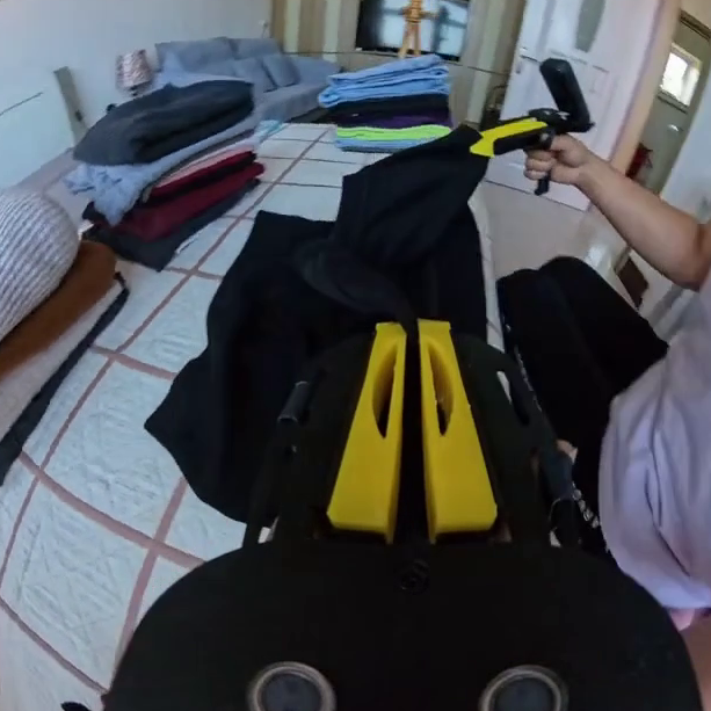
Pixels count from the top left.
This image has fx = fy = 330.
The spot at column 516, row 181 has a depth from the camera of 2490 millimetres.
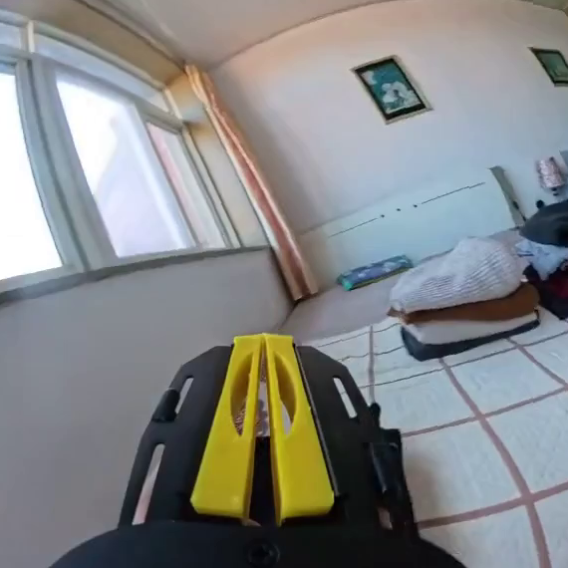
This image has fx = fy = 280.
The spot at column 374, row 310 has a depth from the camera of 1551 millimetres.
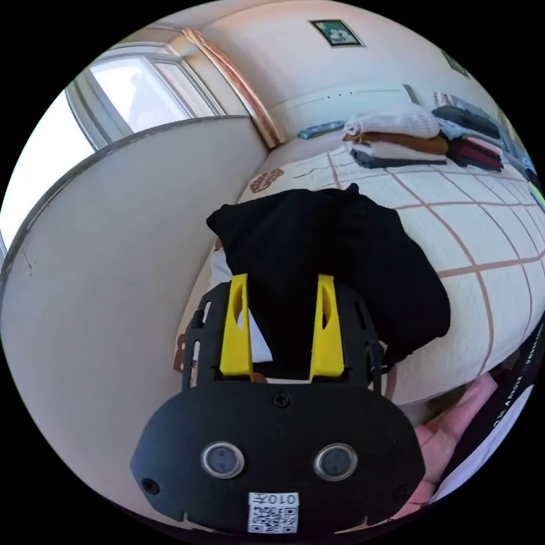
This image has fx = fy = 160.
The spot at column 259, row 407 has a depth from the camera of 44 millimetres.
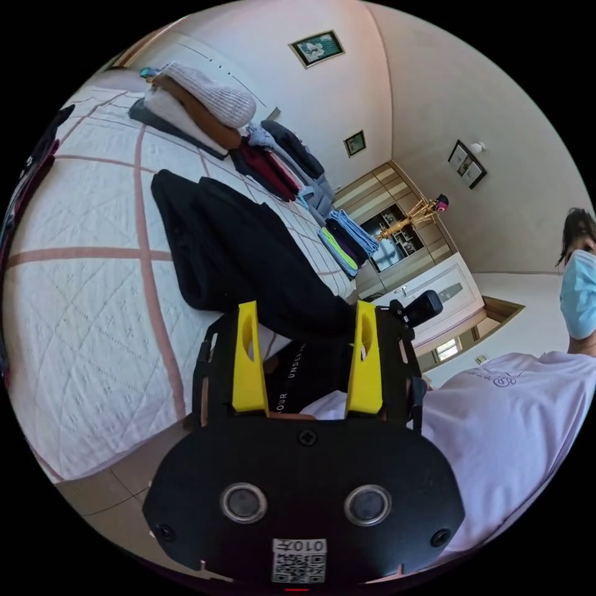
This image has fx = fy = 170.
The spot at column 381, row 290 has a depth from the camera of 4568 millimetres.
